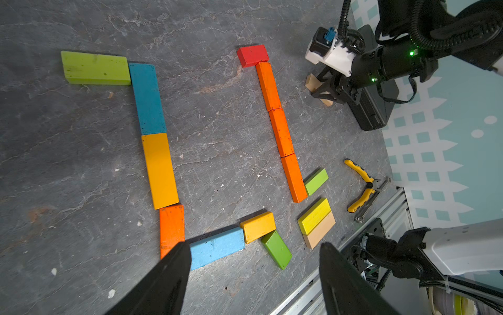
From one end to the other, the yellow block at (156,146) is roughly 9 cm.
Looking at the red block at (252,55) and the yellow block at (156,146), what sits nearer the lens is the yellow block.
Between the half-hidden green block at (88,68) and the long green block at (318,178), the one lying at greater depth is the long green block.
